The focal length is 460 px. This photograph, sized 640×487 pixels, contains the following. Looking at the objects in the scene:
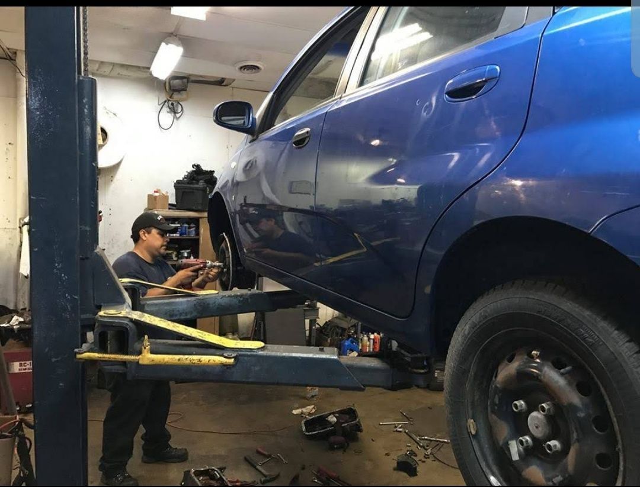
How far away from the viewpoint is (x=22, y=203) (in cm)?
488

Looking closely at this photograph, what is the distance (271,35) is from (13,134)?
303cm

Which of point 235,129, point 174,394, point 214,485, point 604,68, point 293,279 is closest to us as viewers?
point 604,68

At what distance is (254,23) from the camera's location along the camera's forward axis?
3889mm

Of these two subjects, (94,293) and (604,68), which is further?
(94,293)

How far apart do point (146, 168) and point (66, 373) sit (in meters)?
4.41

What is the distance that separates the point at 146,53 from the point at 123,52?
0.22m

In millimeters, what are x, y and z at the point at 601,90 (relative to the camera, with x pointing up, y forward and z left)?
(293, 870, -536)

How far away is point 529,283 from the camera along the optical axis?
1.03m

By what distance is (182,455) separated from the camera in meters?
2.64

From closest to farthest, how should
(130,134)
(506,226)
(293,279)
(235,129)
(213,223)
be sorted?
(506,226)
(293,279)
(235,129)
(213,223)
(130,134)

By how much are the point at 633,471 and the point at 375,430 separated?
2442mm

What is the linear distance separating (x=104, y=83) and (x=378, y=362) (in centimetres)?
517

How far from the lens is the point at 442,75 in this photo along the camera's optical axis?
1.20 meters

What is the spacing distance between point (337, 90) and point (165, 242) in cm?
189

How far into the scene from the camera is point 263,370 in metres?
1.50

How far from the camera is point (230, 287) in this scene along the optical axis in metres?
2.88

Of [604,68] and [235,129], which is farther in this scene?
[235,129]

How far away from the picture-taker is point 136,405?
2.32m

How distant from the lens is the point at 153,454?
2.60 metres

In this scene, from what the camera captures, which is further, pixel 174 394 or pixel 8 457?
pixel 174 394

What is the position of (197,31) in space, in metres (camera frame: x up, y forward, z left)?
(1.88, 4.04, 1.09)

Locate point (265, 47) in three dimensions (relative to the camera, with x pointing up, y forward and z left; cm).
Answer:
(191, 443, 53)
